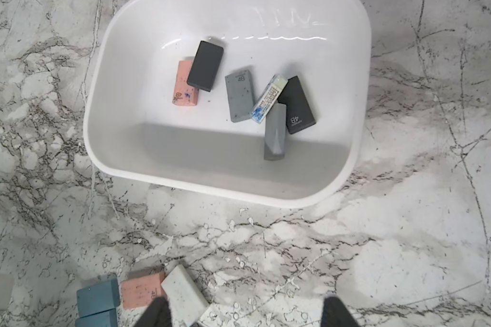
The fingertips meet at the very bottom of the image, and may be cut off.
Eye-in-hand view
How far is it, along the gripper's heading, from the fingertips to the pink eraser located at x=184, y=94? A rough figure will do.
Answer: 254 millimeters
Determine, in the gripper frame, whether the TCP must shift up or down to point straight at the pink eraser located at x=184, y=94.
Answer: down
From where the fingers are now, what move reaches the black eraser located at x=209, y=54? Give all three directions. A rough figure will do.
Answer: 41 millimeters to the left, 12 millimeters up, 261 millimeters forward
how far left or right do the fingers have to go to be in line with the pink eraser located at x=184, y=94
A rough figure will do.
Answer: 68 millimeters to the left
